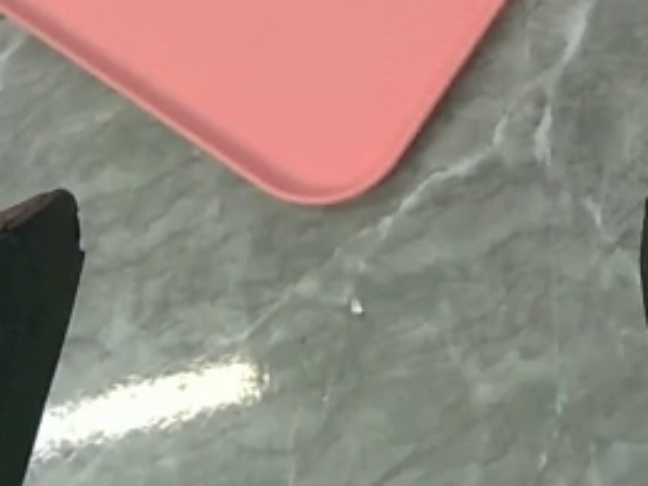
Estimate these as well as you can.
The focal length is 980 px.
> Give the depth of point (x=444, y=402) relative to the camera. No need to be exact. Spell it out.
Three hundred forty-two millimetres
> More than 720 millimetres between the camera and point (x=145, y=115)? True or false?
False
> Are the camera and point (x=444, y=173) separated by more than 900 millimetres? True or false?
False
